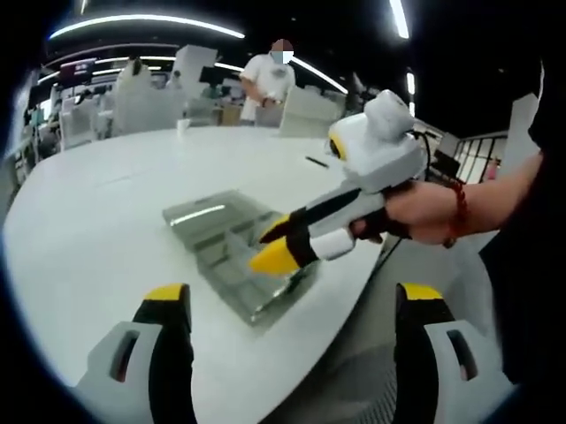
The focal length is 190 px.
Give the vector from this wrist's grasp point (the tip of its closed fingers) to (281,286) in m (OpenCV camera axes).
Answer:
(-0.008, 0.044, 0.082)

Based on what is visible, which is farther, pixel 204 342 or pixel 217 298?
pixel 217 298

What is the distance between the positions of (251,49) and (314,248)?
215.22 inches

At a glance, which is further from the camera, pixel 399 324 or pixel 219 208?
pixel 219 208

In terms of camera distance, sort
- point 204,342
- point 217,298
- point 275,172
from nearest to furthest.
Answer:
1. point 204,342
2. point 217,298
3. point 275,172

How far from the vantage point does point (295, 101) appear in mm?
1123

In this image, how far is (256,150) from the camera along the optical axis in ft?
2.608

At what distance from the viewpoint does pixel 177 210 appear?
0.284 metres

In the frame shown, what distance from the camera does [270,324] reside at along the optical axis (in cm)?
19.2

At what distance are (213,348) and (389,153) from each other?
0.250m

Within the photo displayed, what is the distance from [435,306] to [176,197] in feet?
1.453

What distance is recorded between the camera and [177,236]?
0.230 meters

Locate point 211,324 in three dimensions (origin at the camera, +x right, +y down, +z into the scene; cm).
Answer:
(-9.1, 13.6, 17.0)

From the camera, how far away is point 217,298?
0.204 m

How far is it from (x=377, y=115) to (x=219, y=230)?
266 millimetres

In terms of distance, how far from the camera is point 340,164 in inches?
36.81

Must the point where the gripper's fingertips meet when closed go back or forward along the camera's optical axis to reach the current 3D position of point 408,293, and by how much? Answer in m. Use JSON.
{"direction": "back", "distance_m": 0.042}

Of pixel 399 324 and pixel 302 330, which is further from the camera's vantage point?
pixel 302 330

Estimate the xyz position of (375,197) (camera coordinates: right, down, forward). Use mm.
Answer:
(67, -7, 140)

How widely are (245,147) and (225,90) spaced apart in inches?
166.65

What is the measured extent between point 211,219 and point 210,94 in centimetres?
420.0

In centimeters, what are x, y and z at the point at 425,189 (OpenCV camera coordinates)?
(11.5, -1.4, 13.1)

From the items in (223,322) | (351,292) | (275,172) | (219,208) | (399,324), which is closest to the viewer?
(399,324)

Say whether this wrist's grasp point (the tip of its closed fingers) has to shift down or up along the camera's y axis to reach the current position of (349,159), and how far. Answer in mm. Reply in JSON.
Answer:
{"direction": "up", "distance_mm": 88}

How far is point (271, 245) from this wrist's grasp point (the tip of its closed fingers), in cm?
5.2

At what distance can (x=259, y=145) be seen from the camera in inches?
34.93

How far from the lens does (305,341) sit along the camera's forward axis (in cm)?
18.1
